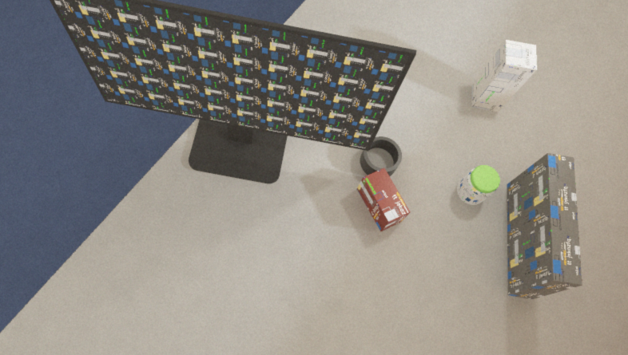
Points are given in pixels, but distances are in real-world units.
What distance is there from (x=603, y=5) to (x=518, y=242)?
863 millimetres

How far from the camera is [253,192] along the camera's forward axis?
46.76 inches

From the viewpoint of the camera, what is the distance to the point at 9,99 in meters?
2.033

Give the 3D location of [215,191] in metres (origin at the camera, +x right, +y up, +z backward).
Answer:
(-0.232, -0.034, -1.178)

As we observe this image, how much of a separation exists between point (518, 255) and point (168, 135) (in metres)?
1.434

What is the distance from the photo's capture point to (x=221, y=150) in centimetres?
120.8

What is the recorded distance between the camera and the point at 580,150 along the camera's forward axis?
1.325 meters

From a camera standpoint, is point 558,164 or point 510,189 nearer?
point 558,164

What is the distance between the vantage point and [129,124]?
2049mm

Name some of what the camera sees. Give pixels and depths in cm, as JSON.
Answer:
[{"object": "jar", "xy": [478, 184], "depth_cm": 115.2}, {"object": "box", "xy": [504, 75], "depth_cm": 119.3}]

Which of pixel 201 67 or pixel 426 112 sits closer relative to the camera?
pixel 201 67

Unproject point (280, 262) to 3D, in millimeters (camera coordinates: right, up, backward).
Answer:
(-77, -191, -1134)

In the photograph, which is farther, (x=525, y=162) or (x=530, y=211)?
(x=525, y=162)

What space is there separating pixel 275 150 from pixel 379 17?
0.512 metres

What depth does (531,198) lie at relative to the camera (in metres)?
1.126

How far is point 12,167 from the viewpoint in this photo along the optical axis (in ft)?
6.332

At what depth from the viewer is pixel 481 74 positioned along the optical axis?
130.5cm

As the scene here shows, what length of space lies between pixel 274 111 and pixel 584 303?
83.7 cm
